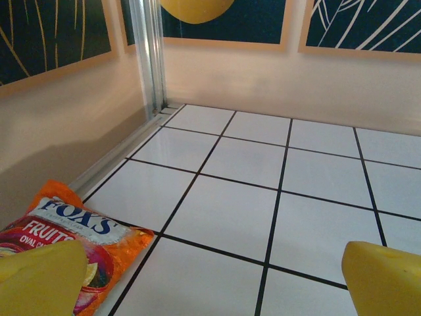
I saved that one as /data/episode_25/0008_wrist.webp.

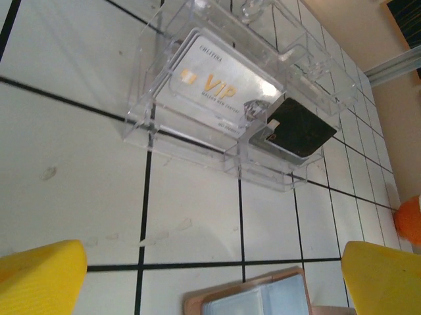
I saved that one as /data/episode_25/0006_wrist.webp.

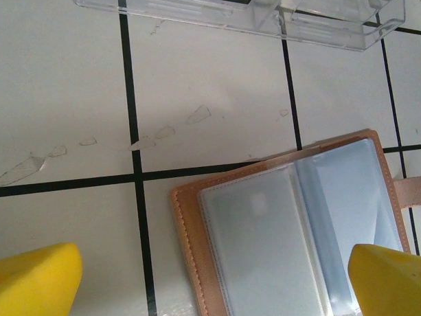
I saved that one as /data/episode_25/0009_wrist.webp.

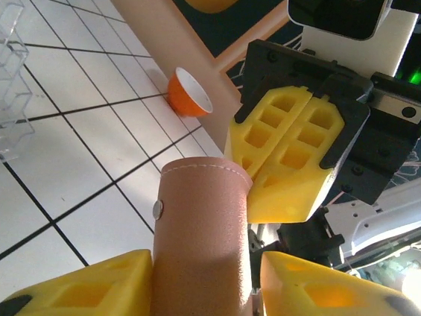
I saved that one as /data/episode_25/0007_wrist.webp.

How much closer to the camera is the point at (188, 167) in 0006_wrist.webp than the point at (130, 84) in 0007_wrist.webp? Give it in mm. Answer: 305mm
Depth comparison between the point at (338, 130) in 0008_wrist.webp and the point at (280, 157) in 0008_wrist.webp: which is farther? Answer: the point at (338, 130) in 0008_wrist.webp
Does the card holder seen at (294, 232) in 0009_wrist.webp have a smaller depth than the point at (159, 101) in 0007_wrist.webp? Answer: yes
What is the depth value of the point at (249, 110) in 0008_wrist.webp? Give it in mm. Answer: 500mm
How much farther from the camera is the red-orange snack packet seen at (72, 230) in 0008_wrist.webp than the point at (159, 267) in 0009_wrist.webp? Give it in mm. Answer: 75mm
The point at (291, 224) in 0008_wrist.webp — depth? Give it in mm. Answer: 255mm
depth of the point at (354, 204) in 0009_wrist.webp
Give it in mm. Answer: 172mm
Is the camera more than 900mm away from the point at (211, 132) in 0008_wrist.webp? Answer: no
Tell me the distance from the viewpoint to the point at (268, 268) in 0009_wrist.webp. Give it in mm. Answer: 145mm
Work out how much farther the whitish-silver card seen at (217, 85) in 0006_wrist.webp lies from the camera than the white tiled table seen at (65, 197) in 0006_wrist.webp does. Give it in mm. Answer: 34mm
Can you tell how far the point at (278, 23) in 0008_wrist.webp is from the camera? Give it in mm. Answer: 417mm
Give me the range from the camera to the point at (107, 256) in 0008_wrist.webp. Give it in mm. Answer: 192mm
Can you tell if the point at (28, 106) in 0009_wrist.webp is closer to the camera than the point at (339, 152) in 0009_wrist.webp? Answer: yes
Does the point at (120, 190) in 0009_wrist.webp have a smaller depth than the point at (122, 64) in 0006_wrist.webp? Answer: yes
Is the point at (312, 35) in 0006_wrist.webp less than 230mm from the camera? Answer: no
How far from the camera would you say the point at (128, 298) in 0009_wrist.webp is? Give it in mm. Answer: 122mm
